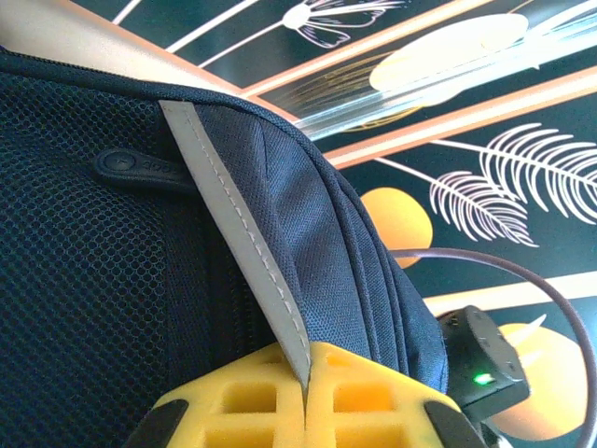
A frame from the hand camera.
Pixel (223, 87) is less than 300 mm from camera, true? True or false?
False.
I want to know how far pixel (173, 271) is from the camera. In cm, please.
Its depth is about 10.1 cm.
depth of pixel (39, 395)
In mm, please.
It's roughly 82 mm from the lens.
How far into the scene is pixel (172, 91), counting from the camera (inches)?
Looks like 4.5 in.
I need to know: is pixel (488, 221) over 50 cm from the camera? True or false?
True.
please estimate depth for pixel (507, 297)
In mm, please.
I'd estimate 708 mm.
